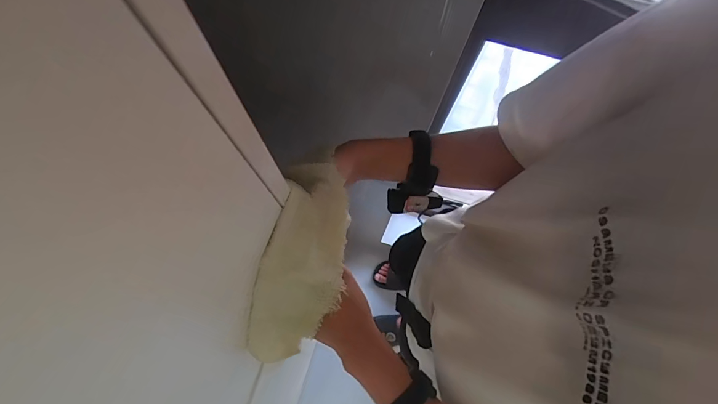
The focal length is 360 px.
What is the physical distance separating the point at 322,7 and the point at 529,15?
272 millimetres

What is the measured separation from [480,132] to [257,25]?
330mm

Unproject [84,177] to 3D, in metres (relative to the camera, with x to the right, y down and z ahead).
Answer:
(-0.441, -0.039, 0.582)

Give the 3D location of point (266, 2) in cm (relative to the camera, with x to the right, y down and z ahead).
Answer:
(-12.0, -25.7, 46.8)

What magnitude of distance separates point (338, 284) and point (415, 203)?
0.509 ft

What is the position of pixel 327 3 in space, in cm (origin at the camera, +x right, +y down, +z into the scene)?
(-3.9, -24.4, 44.4)

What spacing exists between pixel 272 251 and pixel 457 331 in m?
0.20

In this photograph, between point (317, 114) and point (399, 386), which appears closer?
point (399, 386)

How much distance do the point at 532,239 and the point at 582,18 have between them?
34.9 centimetres

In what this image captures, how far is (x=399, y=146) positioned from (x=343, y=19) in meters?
0.18

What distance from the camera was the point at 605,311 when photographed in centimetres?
20.4

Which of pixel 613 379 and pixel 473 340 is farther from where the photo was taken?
pixel 473 340

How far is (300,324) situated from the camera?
393 mm

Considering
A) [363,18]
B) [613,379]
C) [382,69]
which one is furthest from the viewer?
[382,69]

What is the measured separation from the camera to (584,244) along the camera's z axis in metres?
0.24

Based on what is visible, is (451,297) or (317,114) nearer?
(451,297)

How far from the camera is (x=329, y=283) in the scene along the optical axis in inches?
15.24

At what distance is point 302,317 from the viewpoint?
387mm

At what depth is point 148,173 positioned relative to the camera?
0.61 meters

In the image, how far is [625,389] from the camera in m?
0.19

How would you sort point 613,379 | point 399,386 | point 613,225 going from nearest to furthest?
1. point 613,379
2. point 613,225
3. point 399,386

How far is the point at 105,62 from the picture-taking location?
0.51 m

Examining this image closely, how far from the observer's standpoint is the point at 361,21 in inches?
17.90
